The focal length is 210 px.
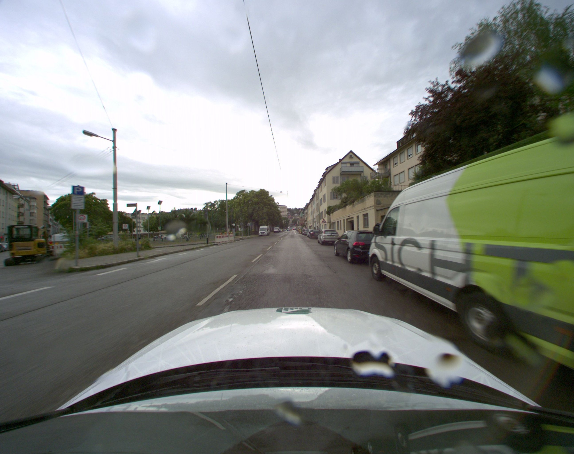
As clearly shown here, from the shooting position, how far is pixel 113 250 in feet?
54.0

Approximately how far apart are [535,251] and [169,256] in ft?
50.4

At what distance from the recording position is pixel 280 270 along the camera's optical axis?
788 cm

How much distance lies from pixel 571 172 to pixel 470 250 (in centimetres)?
126

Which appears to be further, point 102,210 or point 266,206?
point 102,210

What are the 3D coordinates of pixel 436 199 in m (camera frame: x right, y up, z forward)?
(2.56, 0.45, 3.77)

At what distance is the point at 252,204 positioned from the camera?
181 feet

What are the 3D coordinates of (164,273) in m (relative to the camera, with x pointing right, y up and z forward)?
(-4.71, -1.74, 8.00)

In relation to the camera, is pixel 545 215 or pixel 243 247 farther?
pixel 243 247

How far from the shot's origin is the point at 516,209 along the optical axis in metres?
2.41

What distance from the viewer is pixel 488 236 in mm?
2727

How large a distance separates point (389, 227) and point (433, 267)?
2372 mm

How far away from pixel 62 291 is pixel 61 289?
0.27 meters

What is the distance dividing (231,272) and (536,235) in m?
7.29

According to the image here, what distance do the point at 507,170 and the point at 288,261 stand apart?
26.7 ft

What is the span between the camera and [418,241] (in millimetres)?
4161

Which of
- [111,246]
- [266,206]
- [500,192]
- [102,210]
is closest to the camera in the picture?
[500,192]

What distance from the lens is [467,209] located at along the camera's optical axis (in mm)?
3081

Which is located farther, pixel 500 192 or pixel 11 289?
pixel 11 289

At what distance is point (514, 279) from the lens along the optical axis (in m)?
2.34

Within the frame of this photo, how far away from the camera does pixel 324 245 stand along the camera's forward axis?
64.2 ft

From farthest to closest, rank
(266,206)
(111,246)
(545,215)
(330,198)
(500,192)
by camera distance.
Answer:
1. (266,206)
2. (330,198)
3. (111,246)
4. (500,192)
5. (545,215)

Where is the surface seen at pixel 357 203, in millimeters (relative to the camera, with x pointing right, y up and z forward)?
(7485, 2423, 24200)
